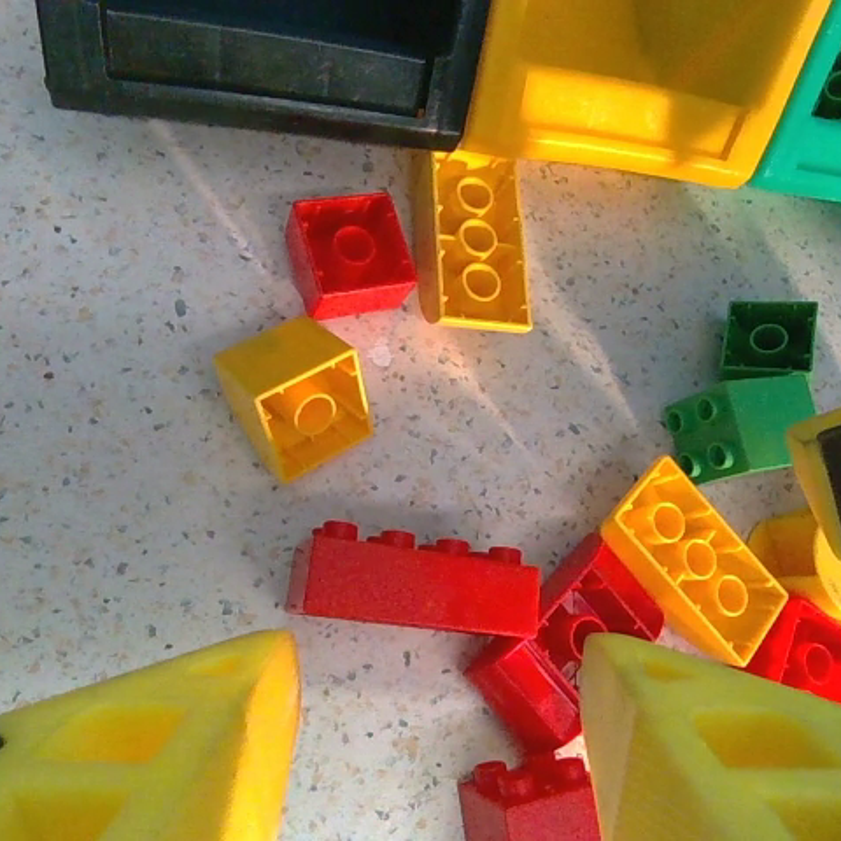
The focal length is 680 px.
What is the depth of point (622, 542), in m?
0.213
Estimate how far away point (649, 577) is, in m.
0.215
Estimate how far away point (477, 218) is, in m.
0.230
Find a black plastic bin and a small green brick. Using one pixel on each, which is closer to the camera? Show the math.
Black plastic bin: pixel (377, 70), depth ≈ 20.4 cm
Small green brick: pixel (727, 430), depth ≈ 23.0 cm
Comparison: 20.4 < 23.0
Closer: black plastic bin
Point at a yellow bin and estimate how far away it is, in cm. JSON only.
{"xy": [692, 100], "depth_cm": 24.1}
